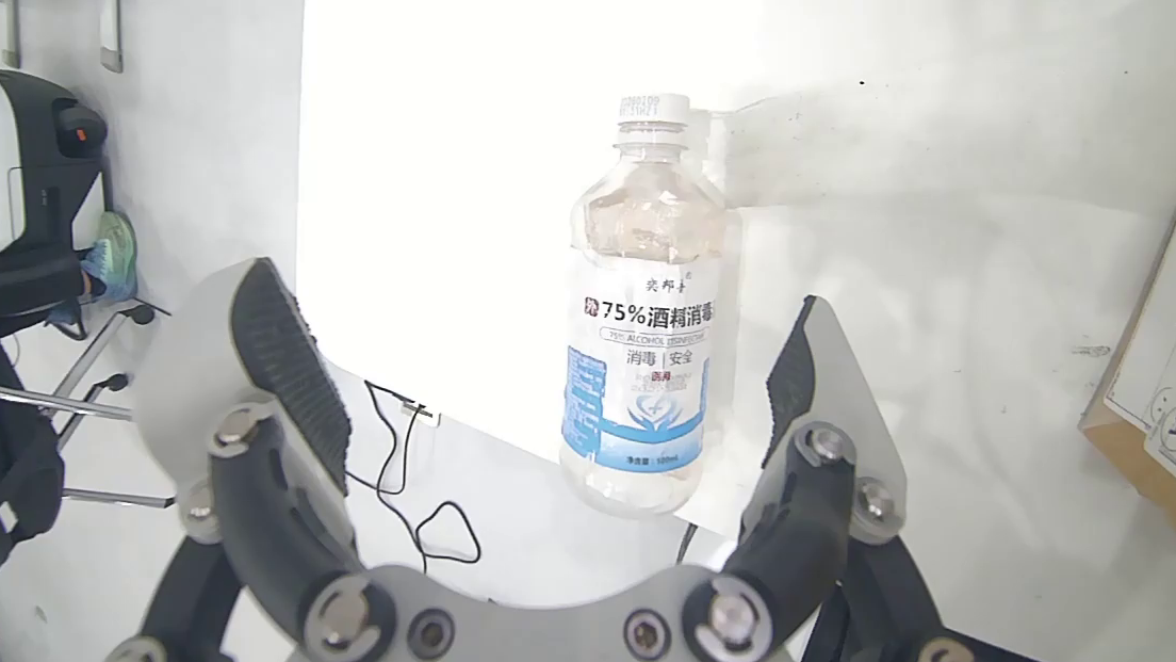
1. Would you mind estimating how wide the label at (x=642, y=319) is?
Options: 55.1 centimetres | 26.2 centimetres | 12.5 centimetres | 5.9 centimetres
5.9 centimetres
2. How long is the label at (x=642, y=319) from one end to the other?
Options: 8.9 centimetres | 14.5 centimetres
8.9 centimetres
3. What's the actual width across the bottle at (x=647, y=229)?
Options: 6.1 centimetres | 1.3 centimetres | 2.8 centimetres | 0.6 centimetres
6.1 centimetres
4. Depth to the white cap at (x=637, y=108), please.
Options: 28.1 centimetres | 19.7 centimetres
19.7 centimetres
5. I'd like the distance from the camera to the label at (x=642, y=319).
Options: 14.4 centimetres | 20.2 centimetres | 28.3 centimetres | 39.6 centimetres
20.2 centimetres
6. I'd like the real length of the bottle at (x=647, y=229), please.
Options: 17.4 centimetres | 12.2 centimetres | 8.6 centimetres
17.4 centimetres
